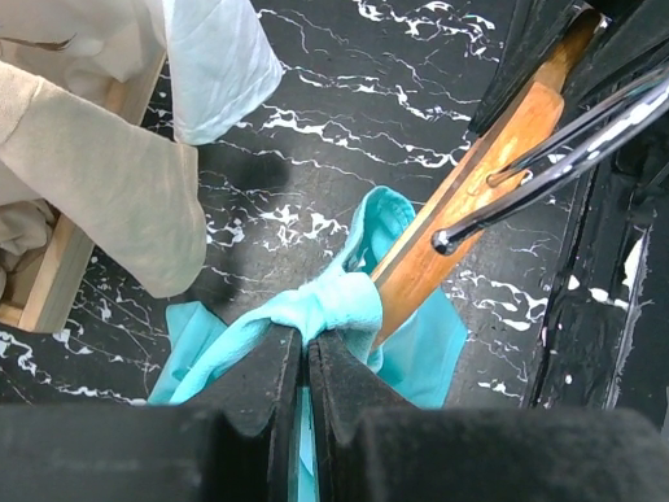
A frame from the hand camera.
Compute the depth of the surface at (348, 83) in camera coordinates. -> That's 54.4 centimetres.
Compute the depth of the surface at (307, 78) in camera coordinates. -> That's 54.4 centimetres.
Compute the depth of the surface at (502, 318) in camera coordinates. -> That's 50.6 centimetres.
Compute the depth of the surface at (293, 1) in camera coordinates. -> That's 55.9 centimetres.
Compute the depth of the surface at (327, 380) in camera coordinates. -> That's 9.1 centimetres.
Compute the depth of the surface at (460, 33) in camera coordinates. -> That's 56.0 centimetres.
